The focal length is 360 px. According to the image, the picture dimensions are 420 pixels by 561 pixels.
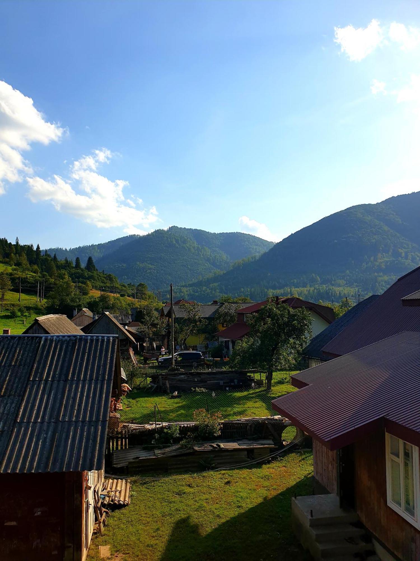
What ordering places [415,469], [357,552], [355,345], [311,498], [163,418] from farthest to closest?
[163,418] → [355,345] → [311,498] → [357,552] → [415,469]

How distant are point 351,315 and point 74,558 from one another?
26005 mm

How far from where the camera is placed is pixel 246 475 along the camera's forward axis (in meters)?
12.9

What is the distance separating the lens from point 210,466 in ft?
44.4

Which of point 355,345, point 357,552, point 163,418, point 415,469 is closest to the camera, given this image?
point 415,469

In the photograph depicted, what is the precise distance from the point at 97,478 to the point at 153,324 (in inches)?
1688

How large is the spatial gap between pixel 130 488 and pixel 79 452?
20.5 feet

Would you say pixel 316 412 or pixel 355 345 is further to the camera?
pixel 355 345

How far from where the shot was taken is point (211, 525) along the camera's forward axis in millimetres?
9500

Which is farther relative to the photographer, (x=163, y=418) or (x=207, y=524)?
(x=163, y=418)

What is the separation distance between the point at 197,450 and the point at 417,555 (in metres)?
8.98

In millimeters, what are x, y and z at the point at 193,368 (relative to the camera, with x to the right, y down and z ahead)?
(-1641, 8674, 35156)

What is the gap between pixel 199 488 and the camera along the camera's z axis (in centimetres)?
1183

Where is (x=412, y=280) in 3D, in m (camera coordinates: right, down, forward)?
(8.63, 0.01, 15.18)

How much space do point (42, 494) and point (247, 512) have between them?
5847 mm

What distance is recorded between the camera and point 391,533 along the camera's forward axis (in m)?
6.81

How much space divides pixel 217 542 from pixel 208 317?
4808cm

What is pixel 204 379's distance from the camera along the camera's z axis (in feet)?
94.3

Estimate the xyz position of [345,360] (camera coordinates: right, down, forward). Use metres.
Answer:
(4.11, 2.43, 10.83)

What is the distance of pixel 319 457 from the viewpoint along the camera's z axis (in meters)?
10.5

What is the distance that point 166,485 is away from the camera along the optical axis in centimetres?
1219

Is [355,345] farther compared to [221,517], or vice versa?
[355,345]

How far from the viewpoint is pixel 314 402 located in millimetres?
8414
